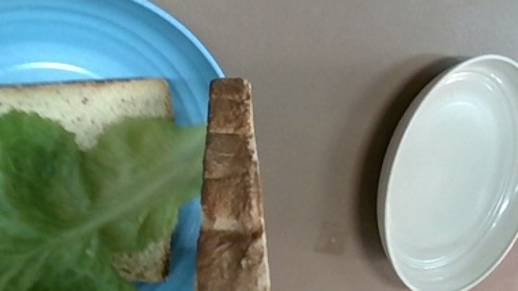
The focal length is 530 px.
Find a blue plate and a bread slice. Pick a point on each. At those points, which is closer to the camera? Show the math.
Blue plate: at (0, 27), depth ≈ 22.5 cm
Bread slice: at (233, 279), depth ≈ 12.3 cm
Compare the depths: 12.3 < 22.5
Closer: bread slice
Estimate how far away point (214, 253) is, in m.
0.128
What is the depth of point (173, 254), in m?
0.296
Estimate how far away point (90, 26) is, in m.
0.243
